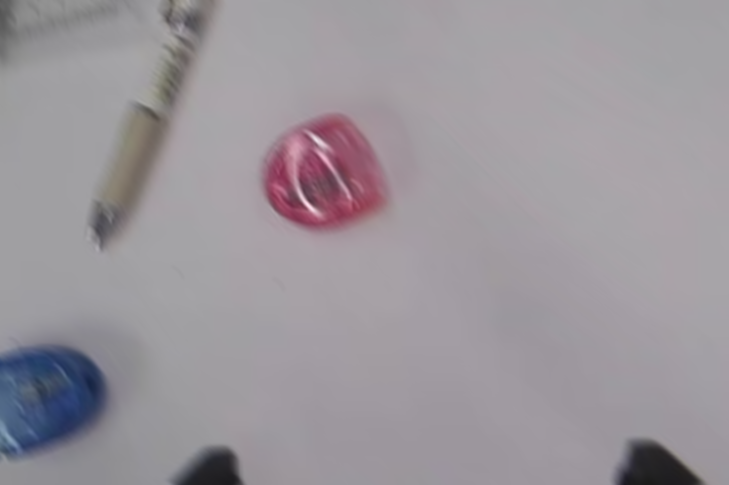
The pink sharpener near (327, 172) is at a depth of 32.4 centimetres.
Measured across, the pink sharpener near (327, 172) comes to 4.2 centimetres.
